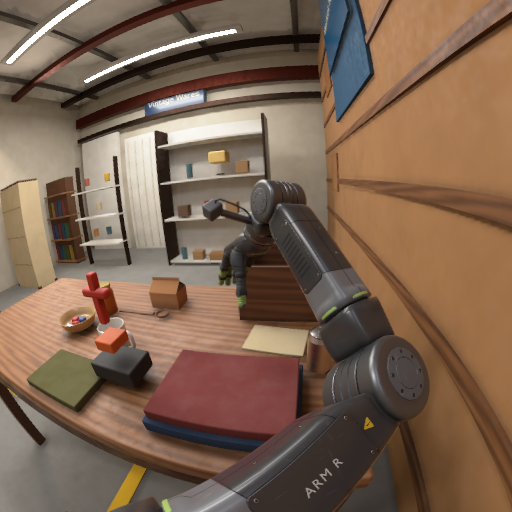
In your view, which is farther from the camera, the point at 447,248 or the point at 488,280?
the point at 447,248

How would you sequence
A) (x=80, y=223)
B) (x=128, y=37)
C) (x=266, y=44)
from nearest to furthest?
(x=128, y=37) → (x=266, y=44) → (x=80, y=223)

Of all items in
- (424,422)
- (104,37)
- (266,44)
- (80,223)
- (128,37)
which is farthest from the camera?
(80,223)

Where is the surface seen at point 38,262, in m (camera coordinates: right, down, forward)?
(-3.743, 0.112, 3.211)

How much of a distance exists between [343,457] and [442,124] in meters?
0.934

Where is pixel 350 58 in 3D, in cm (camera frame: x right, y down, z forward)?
(73.4, -153.4, 144.2)

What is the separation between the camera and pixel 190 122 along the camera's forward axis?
4569 mm

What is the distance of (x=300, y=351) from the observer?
662mm

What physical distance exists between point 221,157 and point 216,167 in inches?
17.69

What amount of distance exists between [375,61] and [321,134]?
11.345ft

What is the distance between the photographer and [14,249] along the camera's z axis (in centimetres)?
311.0

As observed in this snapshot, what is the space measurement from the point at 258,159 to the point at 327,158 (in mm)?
1198

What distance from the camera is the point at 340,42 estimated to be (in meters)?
1.517

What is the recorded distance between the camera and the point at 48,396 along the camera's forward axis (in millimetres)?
445

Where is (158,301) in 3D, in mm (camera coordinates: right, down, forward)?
(-392, 183, 952)

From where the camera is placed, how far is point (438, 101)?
58.4cm

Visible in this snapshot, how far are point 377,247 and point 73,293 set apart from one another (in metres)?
1.842

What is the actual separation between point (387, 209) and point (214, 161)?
2.775 metres

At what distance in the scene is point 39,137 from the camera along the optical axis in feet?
12.318

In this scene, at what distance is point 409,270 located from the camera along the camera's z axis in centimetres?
100.3

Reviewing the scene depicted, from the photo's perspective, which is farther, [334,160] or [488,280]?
[334,160]

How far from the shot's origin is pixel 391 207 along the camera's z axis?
1216 mm

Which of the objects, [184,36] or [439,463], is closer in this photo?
[439,463]
